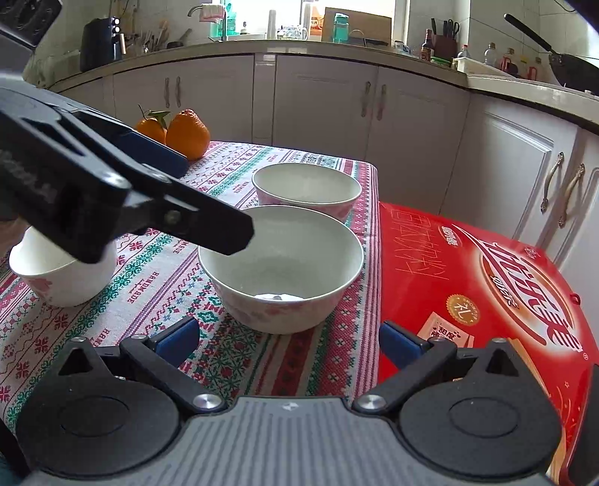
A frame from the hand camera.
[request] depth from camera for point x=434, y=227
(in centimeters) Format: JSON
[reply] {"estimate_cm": 34.5}
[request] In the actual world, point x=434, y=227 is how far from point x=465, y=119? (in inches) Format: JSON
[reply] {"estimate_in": 33.2}
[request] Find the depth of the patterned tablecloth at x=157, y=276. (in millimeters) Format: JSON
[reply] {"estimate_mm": 223}
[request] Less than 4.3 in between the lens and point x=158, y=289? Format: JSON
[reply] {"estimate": false}
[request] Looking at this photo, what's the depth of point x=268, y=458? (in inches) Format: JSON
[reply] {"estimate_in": 1.5}
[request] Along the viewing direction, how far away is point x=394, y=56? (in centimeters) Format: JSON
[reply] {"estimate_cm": 74.0}
